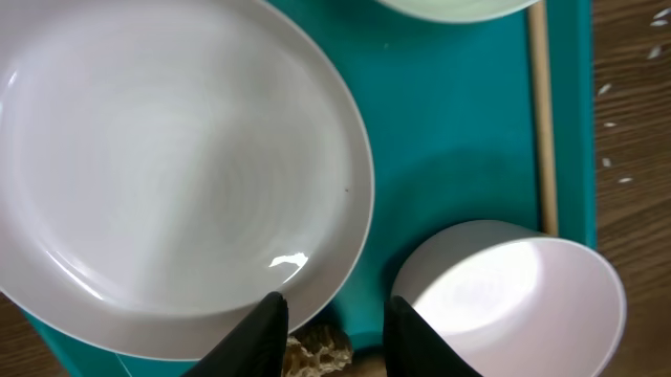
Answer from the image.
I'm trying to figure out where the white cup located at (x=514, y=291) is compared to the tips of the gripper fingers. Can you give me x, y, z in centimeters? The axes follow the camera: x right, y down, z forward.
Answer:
(11.4, 3.1, 11.9)
